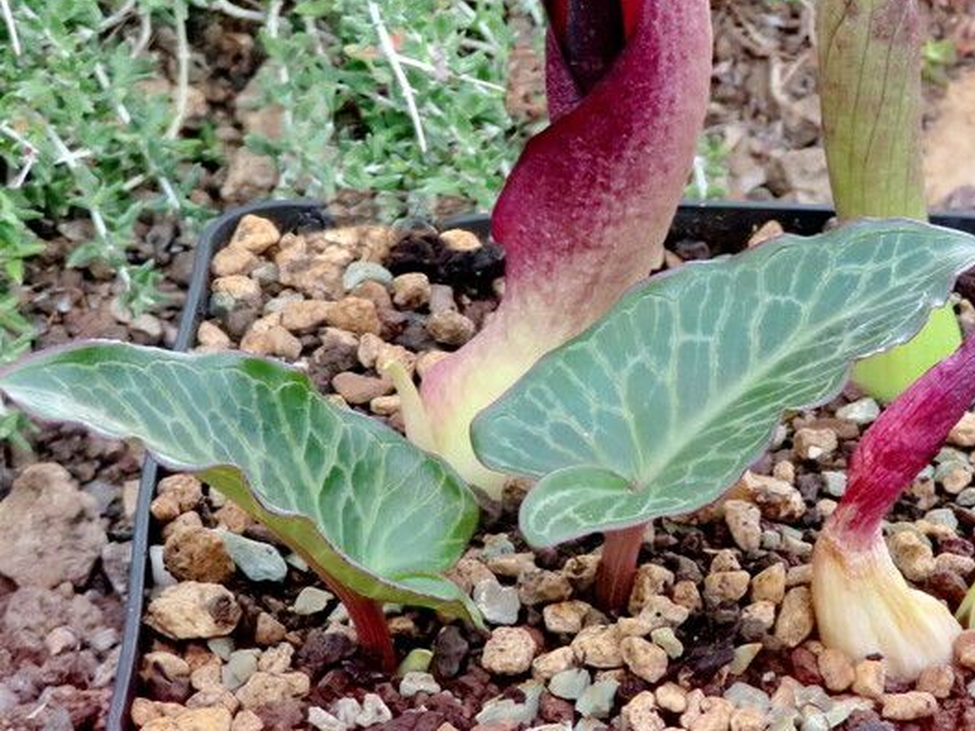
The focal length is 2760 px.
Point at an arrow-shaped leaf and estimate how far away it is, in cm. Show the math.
Location: (709, 372)
Edge pixels: (494, 469), (968, 235)
Size in pixels = √((968 - 494)² + (469 - 235)²) = 529 px
Real size ≈ 8.4 cm
Depth = focal length · real size / size in pixels = 2760 · 8.4 / 529 = 43.8 cm
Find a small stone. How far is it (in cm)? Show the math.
Location: (193, 611)
Edge pixels: (147, 611), (241, 611)
Size in pixels = 241 - 147 = 94 px
Real size ≈ 1.6 cm
Depth = focal length · real size / size in pixels = 2760 · 1.6 / 94 = 47.0 cm
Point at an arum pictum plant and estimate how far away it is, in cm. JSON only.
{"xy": [592, 95], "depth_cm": 44.7}
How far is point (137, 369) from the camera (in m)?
0.434
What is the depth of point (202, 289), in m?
0.549
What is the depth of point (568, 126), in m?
0.452
